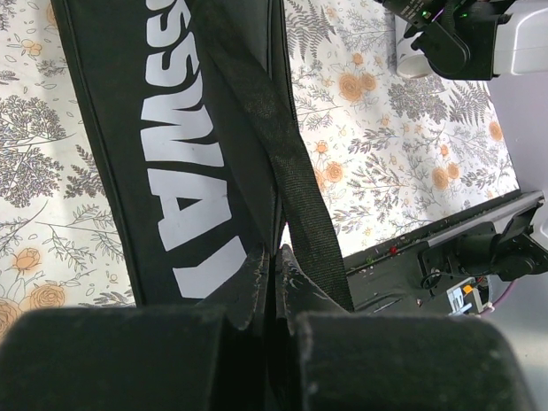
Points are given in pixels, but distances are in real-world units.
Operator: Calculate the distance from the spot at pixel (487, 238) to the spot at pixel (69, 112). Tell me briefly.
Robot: roughly 56.7 cm
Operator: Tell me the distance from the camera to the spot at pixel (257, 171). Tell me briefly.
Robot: Approximately 16.2 cm.
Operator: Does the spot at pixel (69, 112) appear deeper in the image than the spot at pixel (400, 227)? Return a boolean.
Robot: false
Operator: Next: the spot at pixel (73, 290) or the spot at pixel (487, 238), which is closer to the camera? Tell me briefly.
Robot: the spot at pixel (73, 290)
